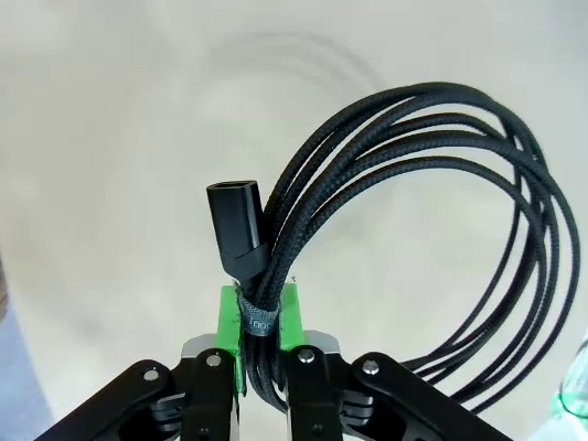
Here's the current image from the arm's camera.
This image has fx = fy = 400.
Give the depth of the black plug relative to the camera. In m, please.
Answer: Seen from the camera, the black plug lies at a depth of 0.125 metres.
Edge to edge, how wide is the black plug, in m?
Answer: The breadth of the black plug is about 0.016 metres.
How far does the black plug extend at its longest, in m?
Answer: Along its longest axis, the black plug measures 0.036 metres.
